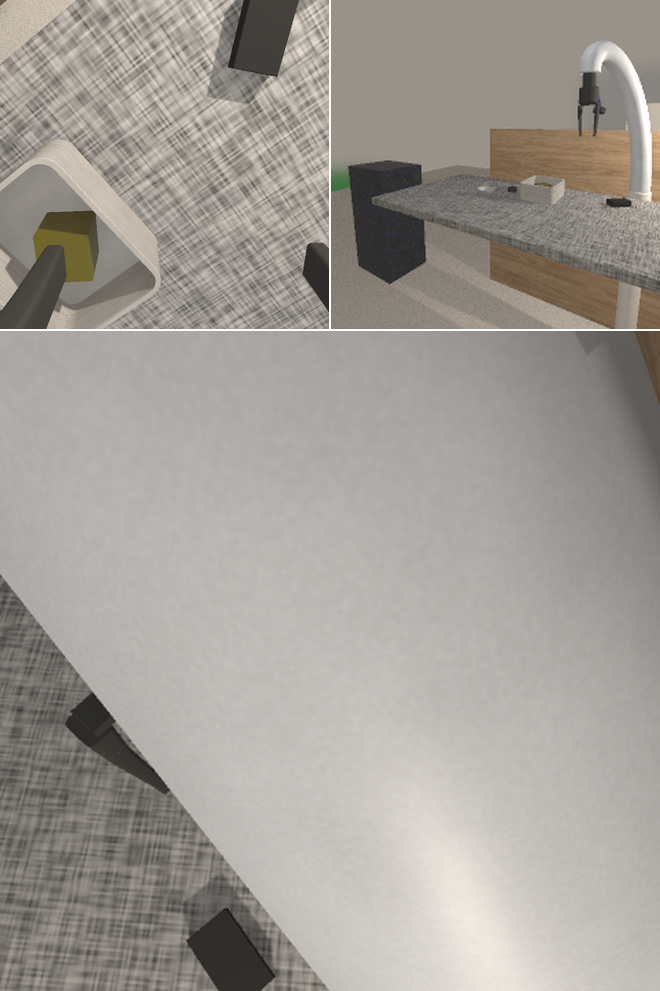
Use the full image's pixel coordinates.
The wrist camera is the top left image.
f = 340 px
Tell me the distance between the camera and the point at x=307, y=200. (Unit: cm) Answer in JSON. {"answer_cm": 39.4}
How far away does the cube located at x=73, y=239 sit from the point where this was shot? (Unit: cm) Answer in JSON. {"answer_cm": 32.6}
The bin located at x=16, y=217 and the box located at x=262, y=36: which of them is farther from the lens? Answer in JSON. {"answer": "bin"}
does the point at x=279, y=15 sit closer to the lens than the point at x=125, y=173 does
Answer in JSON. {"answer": true}
